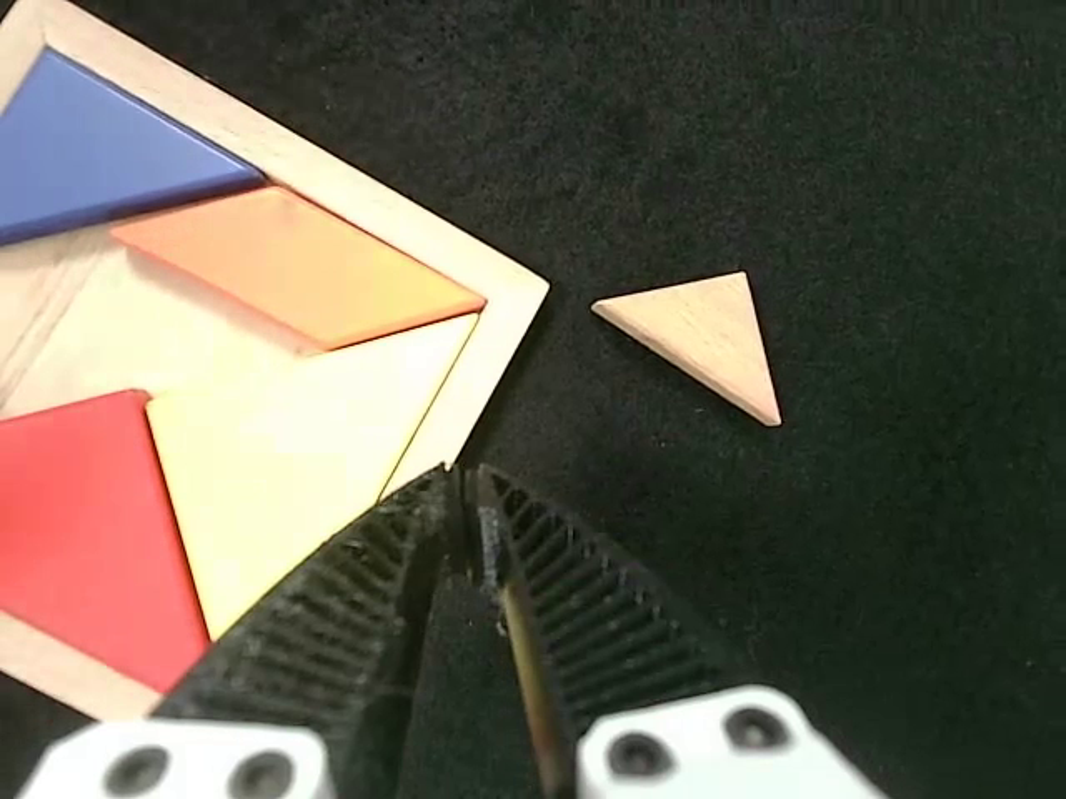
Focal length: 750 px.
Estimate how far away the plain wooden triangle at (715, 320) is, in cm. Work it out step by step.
Actual size ≈ 2.5 cm
Opposite edges: (682, 370), (745, 275)
Size in pixels = √((745 - 682)² + (370 - 275)²) = 114 px
Depth = focal length · actual size / size in pixels = 750 · 2.5 / 114 = 16.4 cm
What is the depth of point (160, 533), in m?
0.155
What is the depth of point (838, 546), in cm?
17.6
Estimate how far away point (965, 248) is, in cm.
18.3
